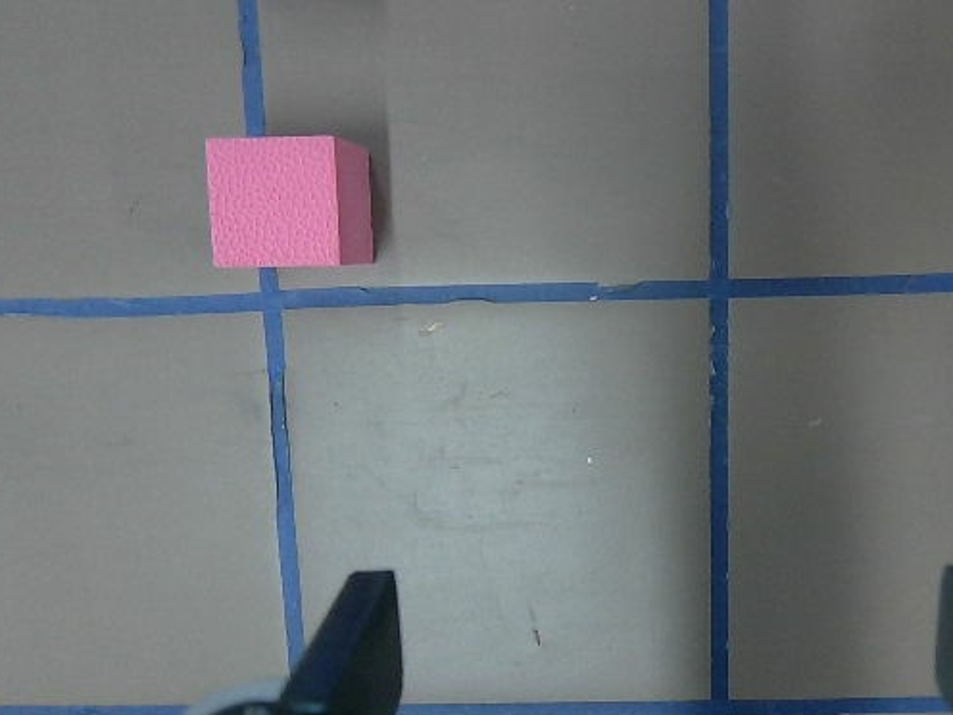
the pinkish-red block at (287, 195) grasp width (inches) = 3.0
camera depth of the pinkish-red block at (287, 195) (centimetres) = 41.6
